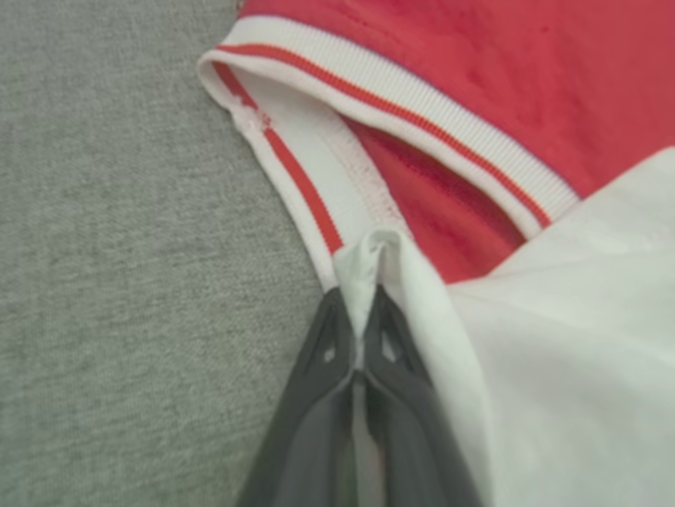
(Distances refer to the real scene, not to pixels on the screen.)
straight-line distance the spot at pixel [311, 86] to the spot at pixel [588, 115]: 6.9 centimetres
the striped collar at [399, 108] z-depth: 10.9 centimetres
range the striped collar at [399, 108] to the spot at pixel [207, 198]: 4.7 centimetres
